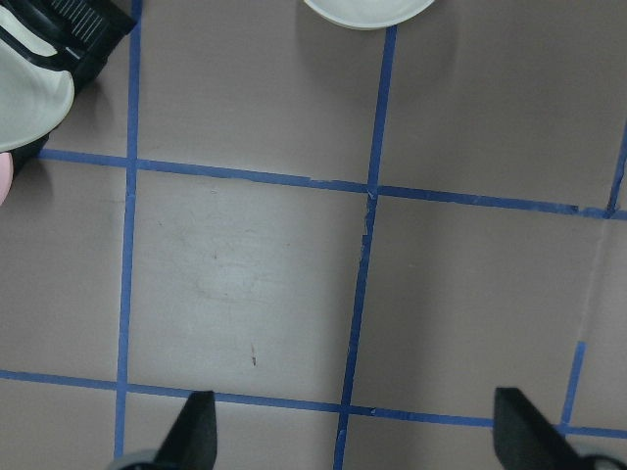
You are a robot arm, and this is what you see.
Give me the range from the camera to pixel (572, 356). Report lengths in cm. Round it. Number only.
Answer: 48
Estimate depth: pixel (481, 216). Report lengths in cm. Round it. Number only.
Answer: 46
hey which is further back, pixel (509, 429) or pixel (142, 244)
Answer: pixel (142, 244)
